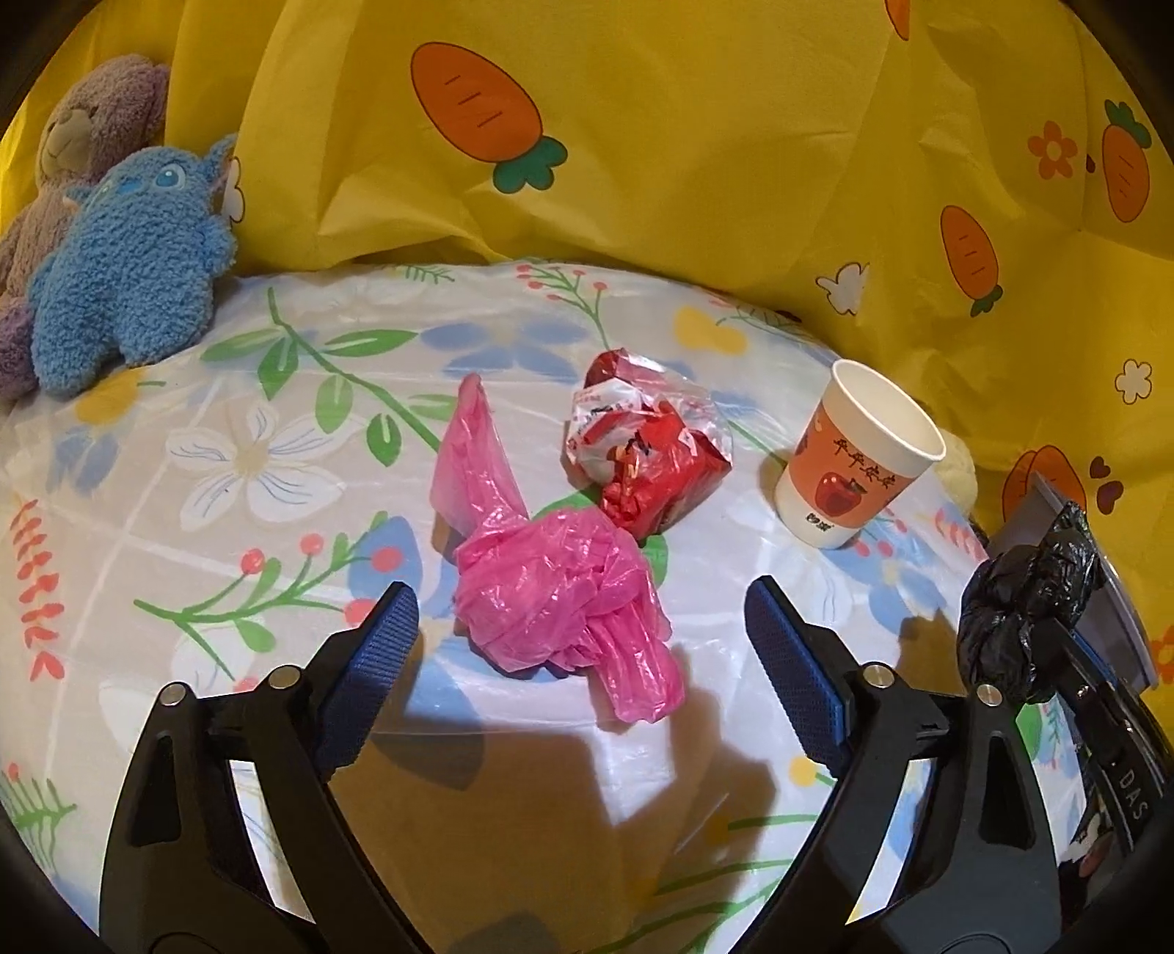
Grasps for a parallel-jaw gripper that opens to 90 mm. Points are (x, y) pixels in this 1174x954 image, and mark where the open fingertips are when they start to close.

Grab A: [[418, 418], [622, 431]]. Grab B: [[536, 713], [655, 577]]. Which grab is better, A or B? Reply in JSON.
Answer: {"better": "B", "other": "off_balance"}

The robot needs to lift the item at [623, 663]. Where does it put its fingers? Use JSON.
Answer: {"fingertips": [[397, 641], [617, 520]]}

